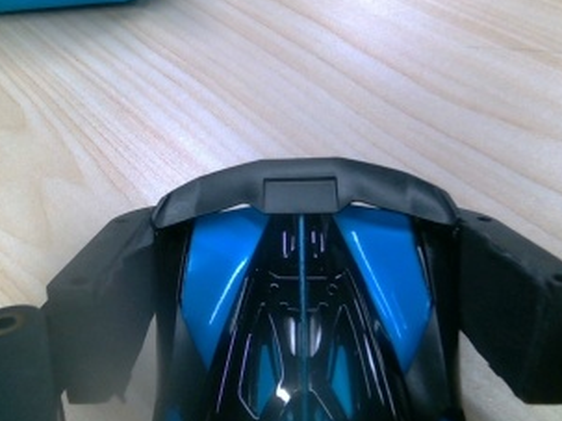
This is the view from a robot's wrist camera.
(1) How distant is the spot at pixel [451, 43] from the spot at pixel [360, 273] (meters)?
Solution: roughly 0.12 m
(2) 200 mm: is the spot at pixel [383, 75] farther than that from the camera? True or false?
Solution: false
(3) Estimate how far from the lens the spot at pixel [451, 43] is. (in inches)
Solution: roughly 6 in
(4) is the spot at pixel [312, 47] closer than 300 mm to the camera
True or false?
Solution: true
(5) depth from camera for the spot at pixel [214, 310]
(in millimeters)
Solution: roughly 74 mm
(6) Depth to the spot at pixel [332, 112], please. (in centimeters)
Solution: roughly 14 cm
